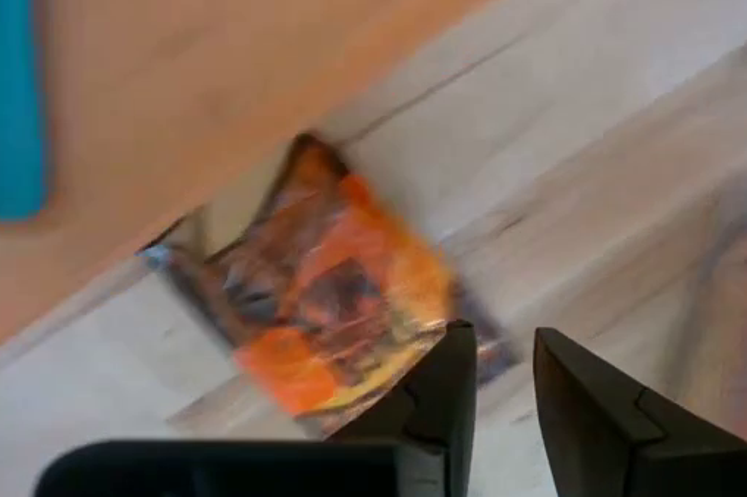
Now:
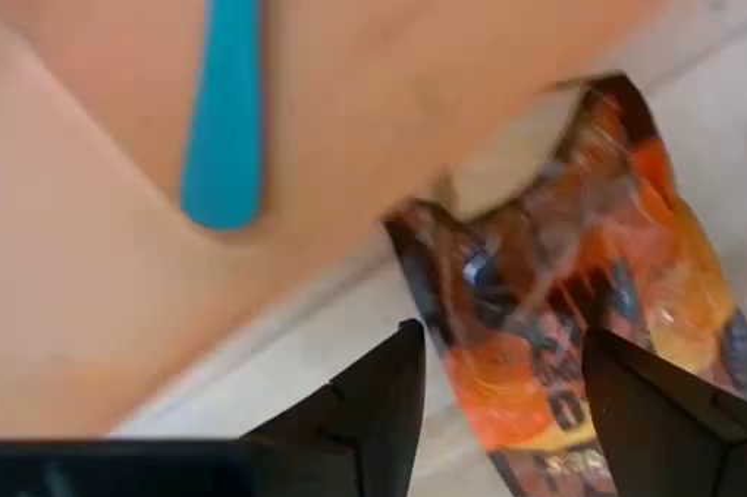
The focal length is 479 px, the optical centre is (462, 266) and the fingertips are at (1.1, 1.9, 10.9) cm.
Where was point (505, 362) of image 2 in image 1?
[285, 348]
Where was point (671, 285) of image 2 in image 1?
[395, 269]
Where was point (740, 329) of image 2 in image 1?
[461, 287]
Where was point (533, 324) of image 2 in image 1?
[297, 317]
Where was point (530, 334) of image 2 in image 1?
[298, 325]
